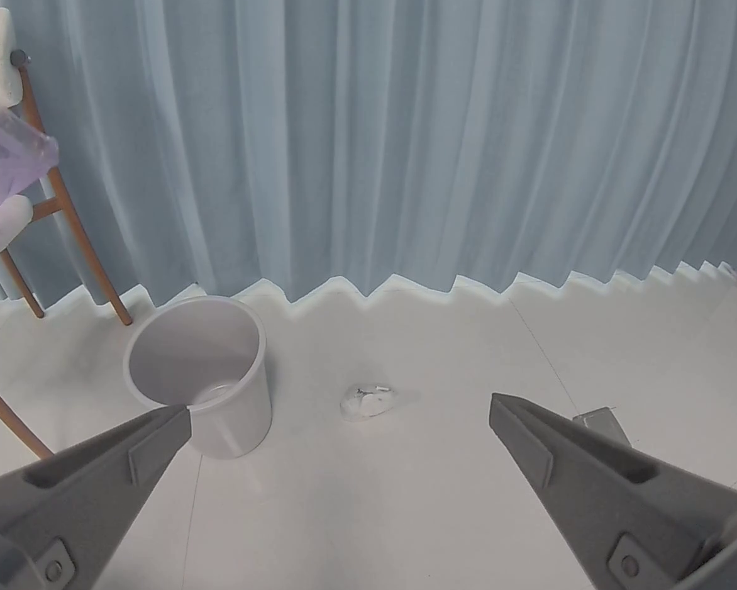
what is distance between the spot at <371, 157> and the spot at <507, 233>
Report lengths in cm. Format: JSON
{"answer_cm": 39.4}
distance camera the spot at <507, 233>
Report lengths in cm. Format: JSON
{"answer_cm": 78.2}
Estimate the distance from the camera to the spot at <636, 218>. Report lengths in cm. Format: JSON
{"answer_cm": 77.8}
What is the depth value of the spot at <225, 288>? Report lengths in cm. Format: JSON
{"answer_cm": 81.1}
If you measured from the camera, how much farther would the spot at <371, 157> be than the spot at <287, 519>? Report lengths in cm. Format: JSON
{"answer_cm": 18.6}
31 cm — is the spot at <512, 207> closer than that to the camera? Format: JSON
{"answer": false}
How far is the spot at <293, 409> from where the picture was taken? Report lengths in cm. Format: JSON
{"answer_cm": 61.5}
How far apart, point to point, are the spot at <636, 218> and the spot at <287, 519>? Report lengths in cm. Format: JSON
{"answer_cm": 109.7}
